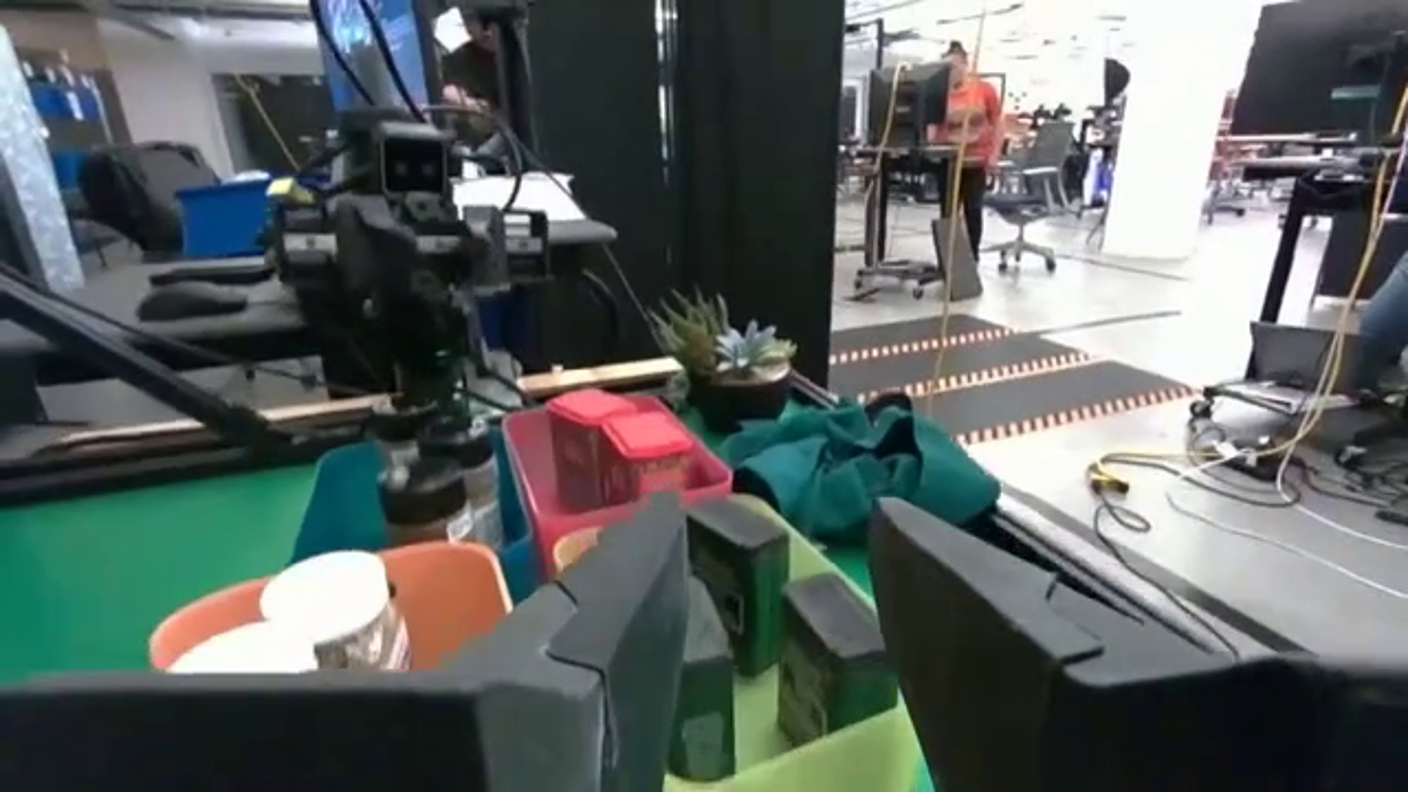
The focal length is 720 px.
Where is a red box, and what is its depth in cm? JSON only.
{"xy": [647, 447], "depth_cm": 47.0}
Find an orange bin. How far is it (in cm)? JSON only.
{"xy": [452, 592], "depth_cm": 36.3}
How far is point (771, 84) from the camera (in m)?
2.071
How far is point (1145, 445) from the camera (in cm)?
275.8
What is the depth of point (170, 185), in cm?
258.7
